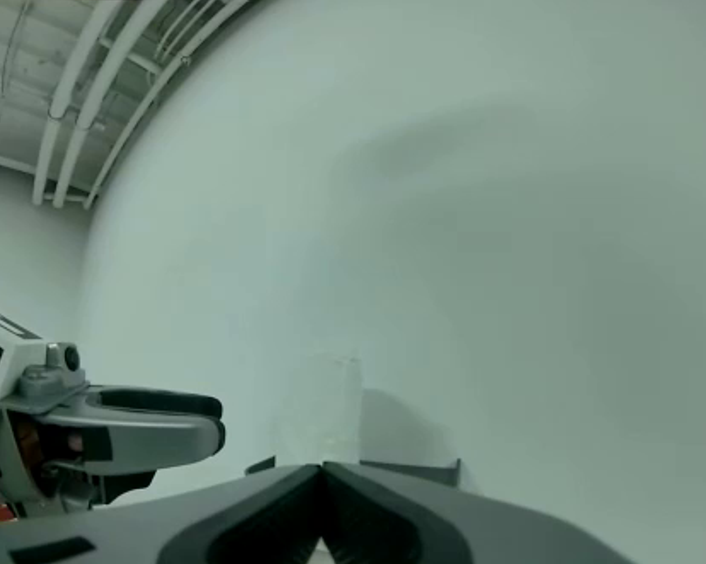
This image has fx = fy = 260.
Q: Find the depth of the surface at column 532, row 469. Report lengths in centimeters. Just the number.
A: 14.8
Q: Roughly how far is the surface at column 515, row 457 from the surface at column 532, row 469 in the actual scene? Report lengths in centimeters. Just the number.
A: 1.8
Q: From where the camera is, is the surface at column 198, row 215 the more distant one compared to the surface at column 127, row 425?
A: Yes.
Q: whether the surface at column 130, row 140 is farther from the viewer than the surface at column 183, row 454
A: Yes.
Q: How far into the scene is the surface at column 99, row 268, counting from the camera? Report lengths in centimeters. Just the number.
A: 86.1
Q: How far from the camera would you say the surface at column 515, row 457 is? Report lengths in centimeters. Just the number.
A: 15.7
